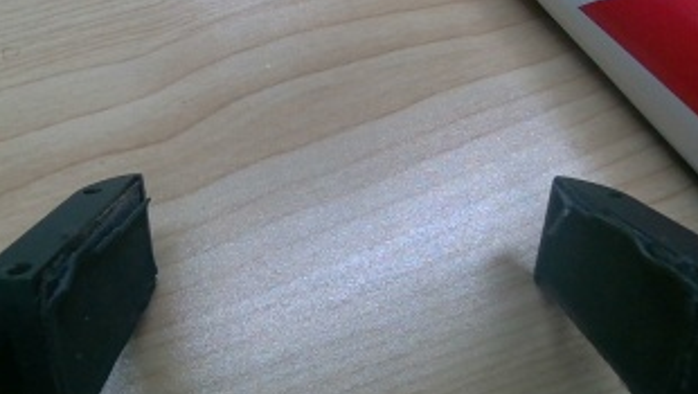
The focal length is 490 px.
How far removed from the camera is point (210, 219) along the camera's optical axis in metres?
0.108

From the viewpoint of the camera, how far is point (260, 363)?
9.6cm

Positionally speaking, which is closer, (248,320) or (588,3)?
(248,320)

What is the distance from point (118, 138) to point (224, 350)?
58 mm

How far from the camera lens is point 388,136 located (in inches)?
4.76

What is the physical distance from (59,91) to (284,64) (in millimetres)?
58

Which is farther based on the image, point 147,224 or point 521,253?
point 521,253

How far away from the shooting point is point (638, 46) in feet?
0.378

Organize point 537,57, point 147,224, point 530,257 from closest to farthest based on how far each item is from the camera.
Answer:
point 147,224
point 530,257
point 537,57

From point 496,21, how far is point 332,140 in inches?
2.39

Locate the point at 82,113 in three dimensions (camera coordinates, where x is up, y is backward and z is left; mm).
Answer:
(21, -117, 66)

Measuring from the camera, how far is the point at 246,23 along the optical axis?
0.437 feet

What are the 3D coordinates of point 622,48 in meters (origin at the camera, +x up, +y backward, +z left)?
(0.034, -0.119, -0.063)

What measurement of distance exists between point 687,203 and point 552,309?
45 millimetres

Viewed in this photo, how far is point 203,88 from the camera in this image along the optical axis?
123mm

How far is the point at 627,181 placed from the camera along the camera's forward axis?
12.1 cm

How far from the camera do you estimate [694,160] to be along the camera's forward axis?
0.379 feet
